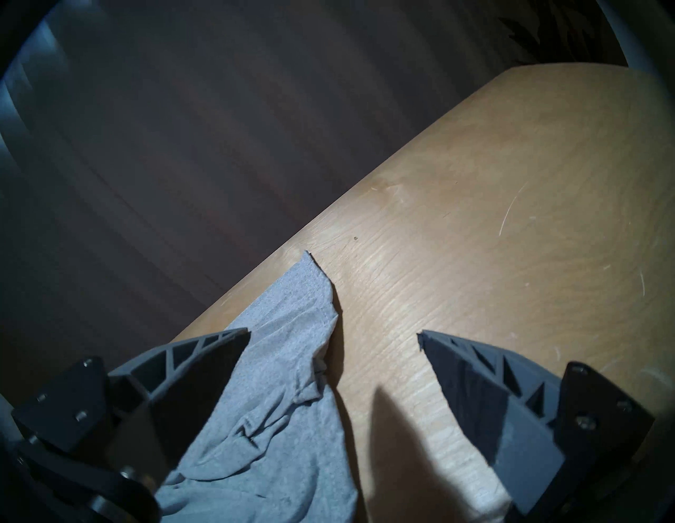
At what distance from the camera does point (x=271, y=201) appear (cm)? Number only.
99.0

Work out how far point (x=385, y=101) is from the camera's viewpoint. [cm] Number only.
86.5

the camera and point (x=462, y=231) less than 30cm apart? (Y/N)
Y

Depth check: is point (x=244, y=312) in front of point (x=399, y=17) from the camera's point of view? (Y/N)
Y

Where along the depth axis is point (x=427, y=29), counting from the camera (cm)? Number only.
75.4

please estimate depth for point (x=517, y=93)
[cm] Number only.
30.8

